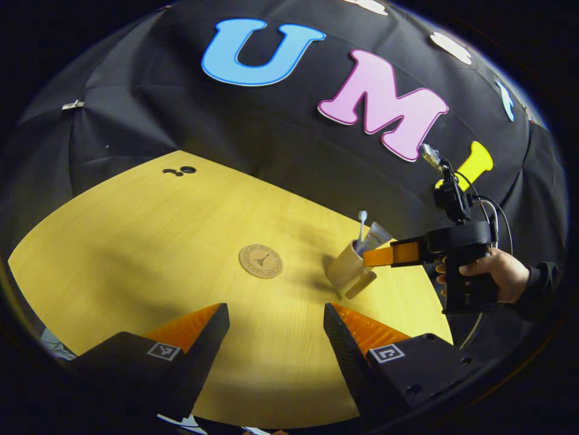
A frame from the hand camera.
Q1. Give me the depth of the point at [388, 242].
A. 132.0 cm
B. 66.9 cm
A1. B

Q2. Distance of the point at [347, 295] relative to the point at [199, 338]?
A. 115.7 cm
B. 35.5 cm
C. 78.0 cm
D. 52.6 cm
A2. B

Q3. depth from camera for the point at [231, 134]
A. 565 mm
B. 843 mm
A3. A

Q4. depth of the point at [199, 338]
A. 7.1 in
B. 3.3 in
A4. B

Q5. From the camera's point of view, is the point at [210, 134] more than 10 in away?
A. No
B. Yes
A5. B

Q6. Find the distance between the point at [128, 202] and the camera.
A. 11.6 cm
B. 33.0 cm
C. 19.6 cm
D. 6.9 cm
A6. B

